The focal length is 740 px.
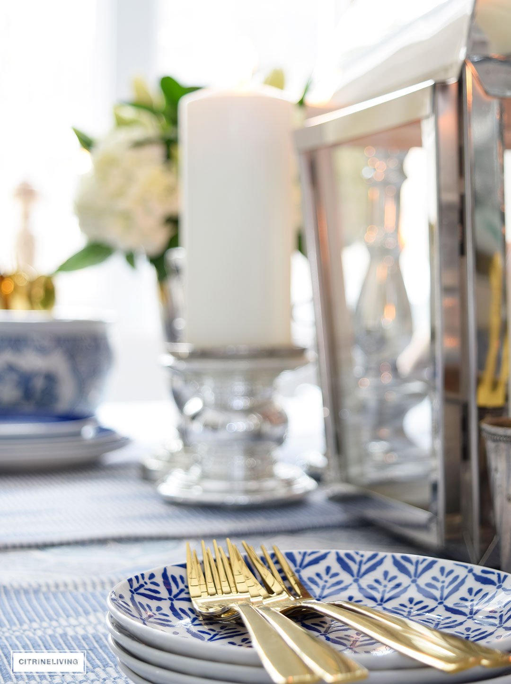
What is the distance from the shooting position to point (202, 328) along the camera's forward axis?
0.54 m

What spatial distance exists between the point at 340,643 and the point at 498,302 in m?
0.18

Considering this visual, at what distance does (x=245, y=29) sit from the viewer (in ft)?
7.20

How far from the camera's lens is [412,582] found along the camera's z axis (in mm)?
283

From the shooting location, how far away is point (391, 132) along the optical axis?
0.43 meters

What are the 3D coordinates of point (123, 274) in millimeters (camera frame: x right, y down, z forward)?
(-377, -193, 2127)

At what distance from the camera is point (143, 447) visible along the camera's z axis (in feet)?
2.57

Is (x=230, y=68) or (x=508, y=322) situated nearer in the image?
(x=508, y=322)

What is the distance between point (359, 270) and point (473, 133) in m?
0.19

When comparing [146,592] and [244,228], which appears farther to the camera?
[244,228]

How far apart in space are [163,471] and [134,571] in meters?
0.23

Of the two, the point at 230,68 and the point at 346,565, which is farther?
the point at 230,68

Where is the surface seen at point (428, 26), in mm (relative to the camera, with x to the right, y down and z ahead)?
(88, -161, 378)

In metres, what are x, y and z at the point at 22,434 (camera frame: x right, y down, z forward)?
(-0.20, 0.08, 0.64)

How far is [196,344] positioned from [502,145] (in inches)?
10.6

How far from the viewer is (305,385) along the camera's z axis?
141 centimetres

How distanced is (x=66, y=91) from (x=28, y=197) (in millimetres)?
1200

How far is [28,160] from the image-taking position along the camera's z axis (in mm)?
1910

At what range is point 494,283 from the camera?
13.7 inches

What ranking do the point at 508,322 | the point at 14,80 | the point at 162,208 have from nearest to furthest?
the point at 508,322
the point at 162,208
the point at 14,80

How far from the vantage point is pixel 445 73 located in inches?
14.1

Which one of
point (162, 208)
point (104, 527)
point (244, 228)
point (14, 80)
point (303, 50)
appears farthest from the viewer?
point (303, 50)

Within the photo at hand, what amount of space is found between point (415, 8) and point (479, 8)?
0.07 m
